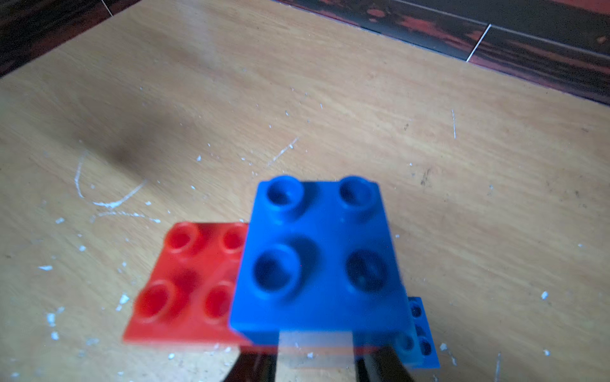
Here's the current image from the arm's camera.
In camera coordinates, the spot at (166, 89) has a depth of thirty-two centimetres.
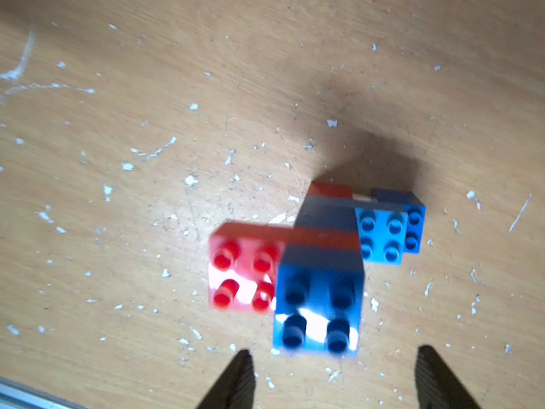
In camera coordinates, the dark blue top brick near (318, 307) has a depth of eleven centimetres.
